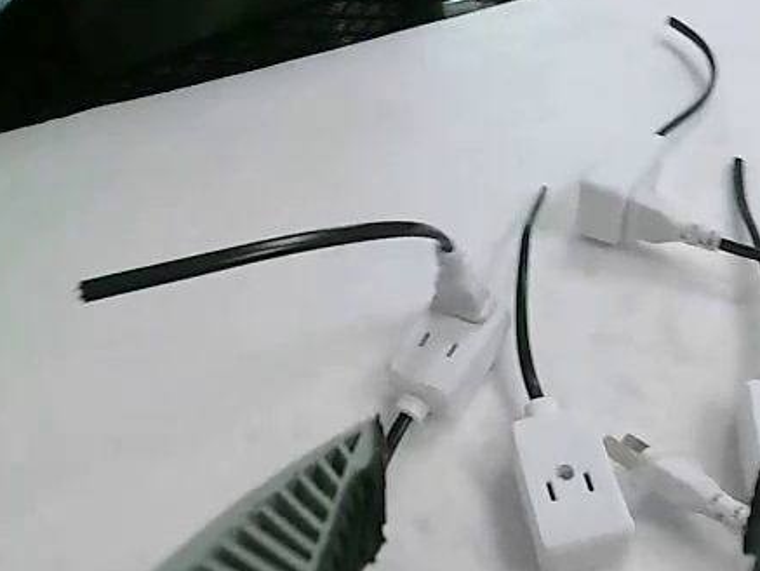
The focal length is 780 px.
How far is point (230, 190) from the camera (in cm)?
41.3
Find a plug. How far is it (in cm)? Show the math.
Pixel: (580, 521)
Opposite edges: (546, 398), (592, 567)
Apparent span = √((592 - 546)² + (567 - 398)²) = 175 px
Physical span ≈ 6.1 cm
Distance from the camera = focal length × physical span / apparent span = 780 × 6.1 / 175 = 27.2 cm
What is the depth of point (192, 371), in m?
0.331
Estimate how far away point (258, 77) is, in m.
0.492
